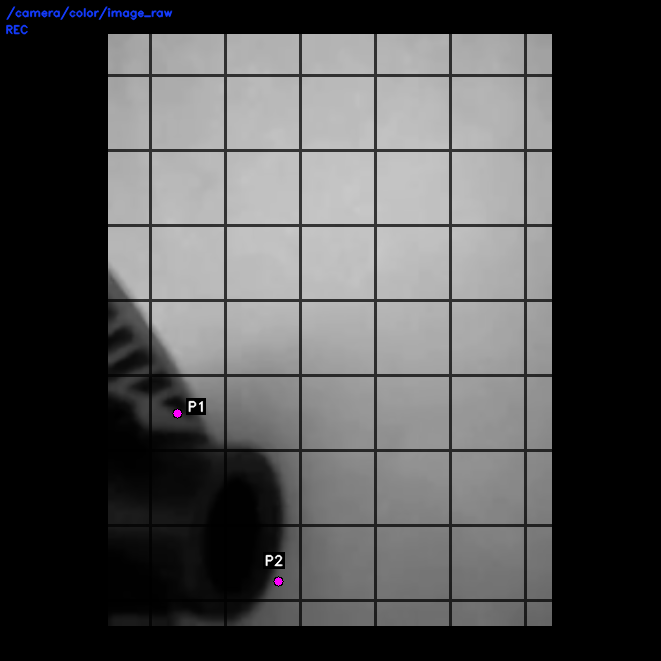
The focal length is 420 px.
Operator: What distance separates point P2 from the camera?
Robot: 120 mm
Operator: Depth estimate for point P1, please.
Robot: 75 mm
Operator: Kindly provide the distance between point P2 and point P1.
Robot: 74 mm
